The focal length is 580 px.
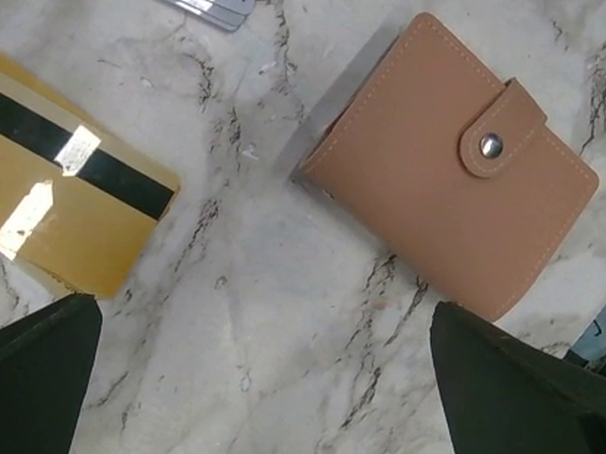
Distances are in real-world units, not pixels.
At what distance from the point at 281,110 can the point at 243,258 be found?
6.0 cm

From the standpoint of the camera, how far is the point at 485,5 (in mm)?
238

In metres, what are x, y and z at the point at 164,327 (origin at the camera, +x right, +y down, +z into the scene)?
(-0.055, 0.040, 0.223)

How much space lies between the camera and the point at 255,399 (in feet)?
0.775

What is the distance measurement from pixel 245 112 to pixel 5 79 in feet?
0.279

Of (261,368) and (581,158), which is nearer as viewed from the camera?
(261,368)

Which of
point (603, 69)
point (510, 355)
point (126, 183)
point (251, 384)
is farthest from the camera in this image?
point (603, 69)

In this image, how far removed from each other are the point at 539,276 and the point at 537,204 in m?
0.045

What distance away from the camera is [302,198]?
0.230 meters

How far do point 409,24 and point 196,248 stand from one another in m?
0.122

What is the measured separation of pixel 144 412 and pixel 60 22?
0.150 meters

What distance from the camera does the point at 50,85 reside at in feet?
0.664

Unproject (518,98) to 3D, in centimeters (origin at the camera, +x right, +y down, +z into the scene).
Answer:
(8.3, -4.9, 22.5)

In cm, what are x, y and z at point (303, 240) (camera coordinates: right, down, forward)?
(0.0, 0.6, 23.2)

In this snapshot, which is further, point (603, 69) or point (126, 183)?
point (603, 69)

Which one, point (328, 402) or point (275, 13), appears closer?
point (275, 13)

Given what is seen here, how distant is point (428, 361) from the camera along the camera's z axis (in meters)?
0.253

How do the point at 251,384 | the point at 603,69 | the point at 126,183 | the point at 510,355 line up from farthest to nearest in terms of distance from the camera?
1. the point at 603,69
2. the point at 251,384
3. the point at 126,183
4. the point at 510,355

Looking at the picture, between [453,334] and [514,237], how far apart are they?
4.55 inches

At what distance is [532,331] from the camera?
0.868 ft

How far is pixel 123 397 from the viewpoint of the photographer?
223 millimetres

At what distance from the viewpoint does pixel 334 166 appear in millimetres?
211

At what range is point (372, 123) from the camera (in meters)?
0.212
